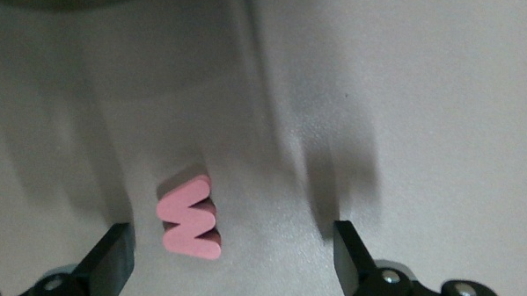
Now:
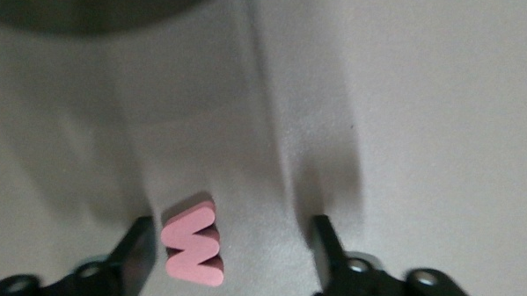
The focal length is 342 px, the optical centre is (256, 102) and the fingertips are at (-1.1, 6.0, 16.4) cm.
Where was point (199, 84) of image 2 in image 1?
[189, 57]
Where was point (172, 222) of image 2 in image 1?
[167, 196]
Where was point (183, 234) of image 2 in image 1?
[178, 207]
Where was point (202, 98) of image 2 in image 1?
[194, 71]
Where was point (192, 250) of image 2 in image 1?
[188, 224]
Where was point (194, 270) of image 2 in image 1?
[191, 244]
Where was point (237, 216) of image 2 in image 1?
[234, 190]
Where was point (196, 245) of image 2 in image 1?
[192, 219]
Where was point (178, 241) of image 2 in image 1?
[173, 214]
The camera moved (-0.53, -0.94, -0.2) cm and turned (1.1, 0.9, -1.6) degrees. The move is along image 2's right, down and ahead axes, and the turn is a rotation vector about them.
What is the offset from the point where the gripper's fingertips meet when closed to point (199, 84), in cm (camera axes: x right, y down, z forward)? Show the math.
Same point in image 1: (189, 57)
Lens distortion: small
Without the rotation = (189, 57) rotated by (-1.1, -0.9, 1.6) degrees = (185, 62)
Parallax in y = 62 - 84 = -22 px
Pixels from centre = 62 - 102 = -40 px
Depth = (focal length * move down - pixels from centre * move ahead) / parallax = (342 * (-0.94) - (-40) * (-0.2)) / (-22) = (-321.48 - 8) / (-22) = -329.48 / (-22) = 15.0 cm
Right of the camera = (x - centre x) * depth / focal length = (199 - 256) * 15.0 / 342 = -2.5 cm
Down from the camera = (y - centre y) * depth / focal length = (84 - 102) * 15.0 / 342 = -0.8 cm
From the fingertips = (right, down, depth) - fingertips = (-2.5, -0.8, 15.0) - (-1.1, 6.0, 16.4) = (-1.4, -6.8, -1.4) cm
Between the fingers? no
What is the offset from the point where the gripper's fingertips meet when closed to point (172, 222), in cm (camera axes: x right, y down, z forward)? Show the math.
Same point in image 1: (167, 196)
Lens distortion: small
Without the rotation = (167, 196) rotated by (-1.1, -0.9, 1.6) degrees = (158, 201)
Parallax in y = 201 - 222 = -21 px
Pixels from centre = 201 - 102 = 99 px
Depth = (focal length * move down - pixels from centre * move ahead) / parallax = (342 * (-0.94) - 99 * (-0.2)) / (-21) = (-321.48 - (-19.8)) / (-21) = -301.68 / (-21) = 14.4 cm
Right of the camera = (x - centre x) * depth / focal length = (172 - 256) * 14.4 / 342 = -3.5 cm
Down from the camera = (y - centre y) * depth / focal length = (222 - 102) * 14.4 / 342 = 5.1 cm
From the fingertips = (right, down, depth) - fingertips = (-3.5, 5.1, 14.4) - (-1.1, 6.0, 16.4) = (-2.4, -0.9, -2.0) cm
Between the fingers? maybe
